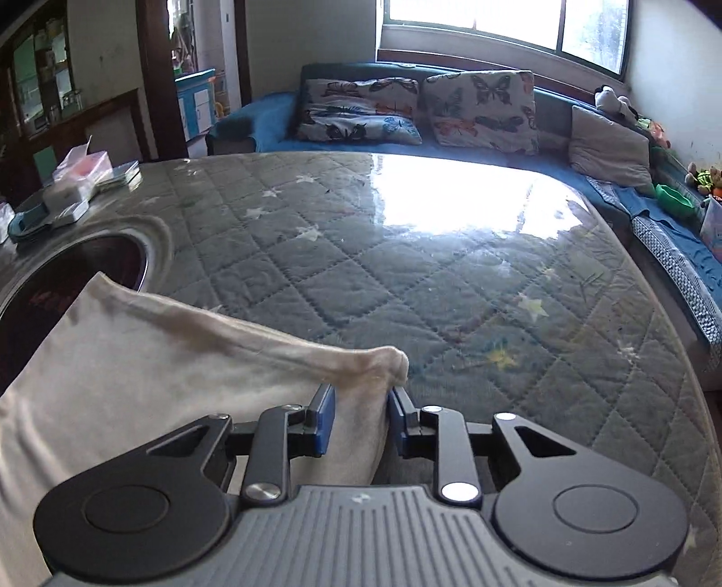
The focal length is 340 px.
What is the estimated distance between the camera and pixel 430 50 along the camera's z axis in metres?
1.813

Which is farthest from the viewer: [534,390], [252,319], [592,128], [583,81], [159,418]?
[583,81]

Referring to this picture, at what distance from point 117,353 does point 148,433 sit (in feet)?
0.249

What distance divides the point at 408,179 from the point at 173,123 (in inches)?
97.98

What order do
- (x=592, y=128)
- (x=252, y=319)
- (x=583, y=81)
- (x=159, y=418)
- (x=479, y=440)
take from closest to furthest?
(x=479, y=440), (x=159, y=418), (x=252, y=319), (x=592, y=128), (x=583, y=81)

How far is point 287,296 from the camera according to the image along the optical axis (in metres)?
0.230

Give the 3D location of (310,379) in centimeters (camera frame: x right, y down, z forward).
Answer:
(-2.8, 3.6, 17.9)

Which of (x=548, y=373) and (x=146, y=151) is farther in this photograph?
(x=146, y=151)

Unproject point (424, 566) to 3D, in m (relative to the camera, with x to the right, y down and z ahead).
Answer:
(0.009, 0.036, 0.037)

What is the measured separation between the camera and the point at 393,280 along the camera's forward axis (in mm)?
242

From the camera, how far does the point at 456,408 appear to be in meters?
0.172

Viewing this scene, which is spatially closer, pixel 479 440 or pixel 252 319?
pixel 479 440

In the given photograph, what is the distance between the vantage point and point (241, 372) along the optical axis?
0.181 m

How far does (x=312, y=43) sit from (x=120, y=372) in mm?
2029

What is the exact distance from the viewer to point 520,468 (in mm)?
62

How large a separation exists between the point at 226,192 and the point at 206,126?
10.959 ft

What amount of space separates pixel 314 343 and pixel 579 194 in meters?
0.432

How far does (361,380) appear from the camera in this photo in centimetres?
17.3

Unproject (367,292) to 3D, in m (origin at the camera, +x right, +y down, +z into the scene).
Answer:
(0.004, -0.015, 0.234)

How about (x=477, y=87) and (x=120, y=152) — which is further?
(x=120, y=152)

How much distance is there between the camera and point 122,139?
5.757ft

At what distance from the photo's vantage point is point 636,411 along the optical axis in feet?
0.527

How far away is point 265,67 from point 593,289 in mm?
2100
